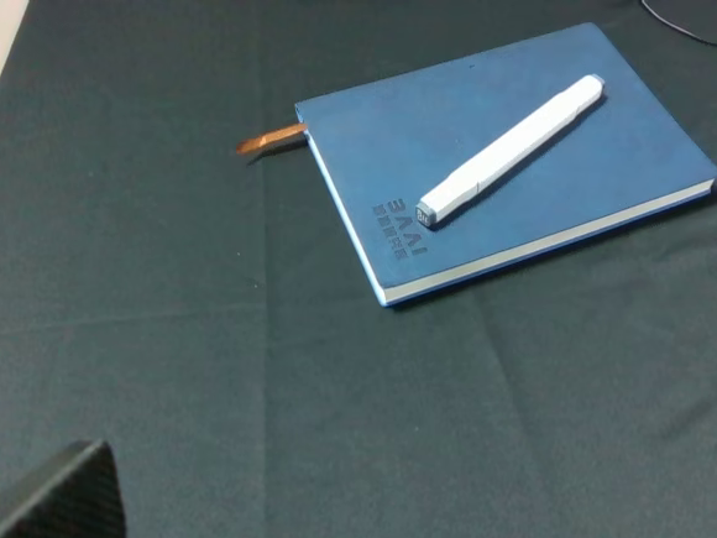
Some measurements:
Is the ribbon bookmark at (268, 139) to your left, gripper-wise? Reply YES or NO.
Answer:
YES
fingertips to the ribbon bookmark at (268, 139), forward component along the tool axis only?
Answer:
35.8 cm
